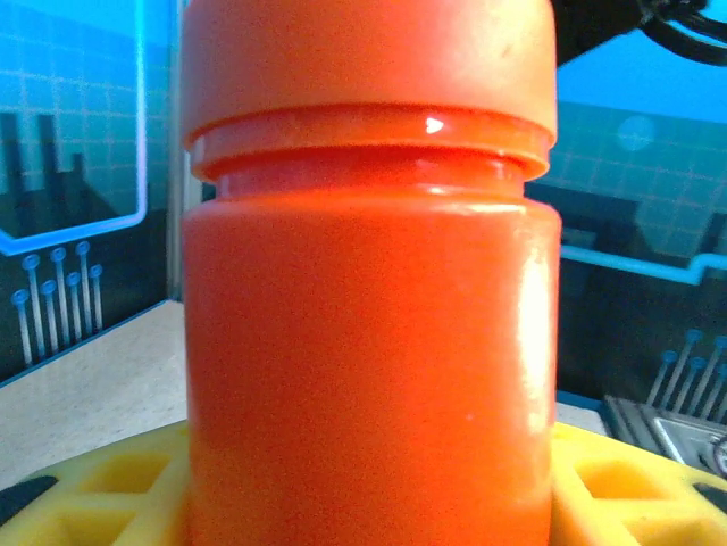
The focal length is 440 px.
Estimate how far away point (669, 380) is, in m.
0.635
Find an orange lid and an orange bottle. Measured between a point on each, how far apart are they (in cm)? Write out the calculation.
Orange lid: pixel (256, 56), depth ~ 5.1 cm
Orange bottle: pixel (372, 258), depth ~ 4.8 cm
Offset in the image plane ~ 2.7 cm
Depth offset = 5.1 - 4.8 = 0.3 cm
Total distance = sqrt(offset in the image plane**2 + depth offset**2) = sqrt(2.7**2 + 0.3**2) = 2.7 cm
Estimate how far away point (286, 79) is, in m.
0.049
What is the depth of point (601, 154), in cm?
58.4
